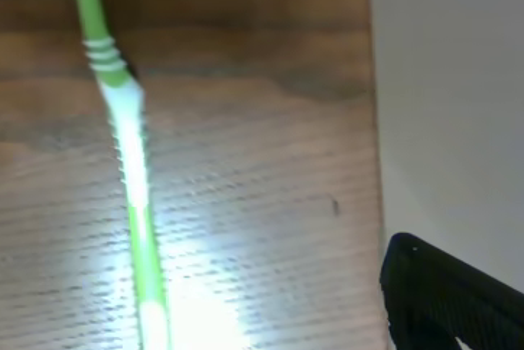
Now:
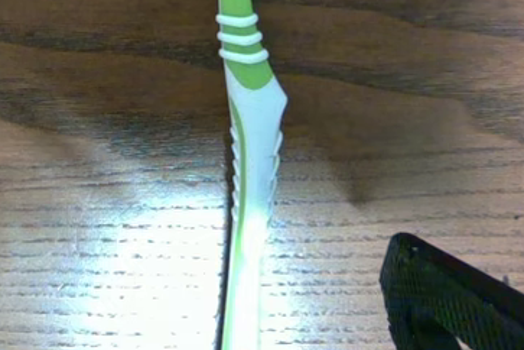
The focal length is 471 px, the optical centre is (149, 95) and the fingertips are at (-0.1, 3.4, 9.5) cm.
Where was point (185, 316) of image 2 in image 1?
[108, 267]
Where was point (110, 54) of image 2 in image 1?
[20, 79]
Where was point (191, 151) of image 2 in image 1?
[88, 140]
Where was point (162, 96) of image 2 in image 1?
[61, 103]
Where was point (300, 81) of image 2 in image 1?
[158, 80]
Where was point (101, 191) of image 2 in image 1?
[29, 180]
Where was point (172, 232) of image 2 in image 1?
[87, 204]
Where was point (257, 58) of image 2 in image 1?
[117, 66]
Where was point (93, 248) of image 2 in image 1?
[30, 225]
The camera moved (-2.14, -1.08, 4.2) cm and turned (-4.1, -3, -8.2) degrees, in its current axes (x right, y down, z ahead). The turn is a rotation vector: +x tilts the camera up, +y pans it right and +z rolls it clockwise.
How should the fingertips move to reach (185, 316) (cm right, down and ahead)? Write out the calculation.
Match in image 1: (108, 267)
Lens distortion: small
Corrected for the turn = (108, 267) rotated by (4.1, 3, 8.2) degrees = (112, 224)
Parallax in y = 224 - 316 = -92 px
Pixels from centre = 224 - 95 = 129 px
Depth = (focal length × move down - pixels from centre × move ahead) / parallax = (471 × (-1.08) - 129 × 4.2) / (-92) = (-508.68 - 541.8) / (-92) = -1050.48 / (-92) = 11.4 cm
Right of the camera = (x - centre x) × depth / focal length = (185 - 149) × 11.4 / 471 = 0.9 cm
Down from the camera = (y - centre y) × depth / focal length = (316 - 95) × 11.4 / 471 = 5.3 cm
Offset = (right, down, depth) - fingertips = (0.9, 5.3, 11.4) - (-0.1, 3.4, 9.5) = (1.0, 1.9, 1.9) cm
Between the fingers? no
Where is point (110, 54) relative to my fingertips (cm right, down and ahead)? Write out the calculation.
Match in image 1: (20, 79)
Lens distortion: small
Corrected for the turn = (20, 79) rotated by (4.1, 3, 8.2) degrees = (51, 29)
Parallax in x = 51 - 110 = -59 px
Pixels from centre = 51 - 149 = -98 px
Depth = (focal length × move right - pixels from centre × move ahead) / parallax = (471 × (-2.14) - (-98) × 4.2) / (-59) = (-1007.94 - (-411.6)) / (-59) = -596.34 / (-59) = 10.1 cm
Right of the camera = (x - centre x) × depth / focal length = (110 - 149) × 10.1 / 471 = -0.8 cm
Down from the camera = (y - centre y) × depth / focal length = (54 - 95) × 10.1 / 471 = -0.9 cm
Offset = (right, down, depth) - fingertips = (-0.8, -0.9, 10.1) - (-0.1, 3.4, 9.5) = (-0.7, -4.3, 0.6) cm
Between the fingers? no
